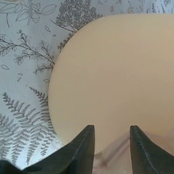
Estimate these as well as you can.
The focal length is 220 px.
What is the range offset of point (x=39, y=18) behind point (x=44, y=165)? 16.2 centimetres more distance.
Camera-to-bin wall located at (x=143, y=68) range? Estimated at 17.1 centimetres.
Of point (x=61, y=117) and point (x=96, y=4), which is a longer way from the camera? I'd go with point (x=96, y=4).
What is the depth value of point (x=55, y=119)? Point (x=55, y=119) sits about 25.4 centimetres away.
What is the depth value of point (x=103, y=17)? About 27.4 centimetres from the camera.
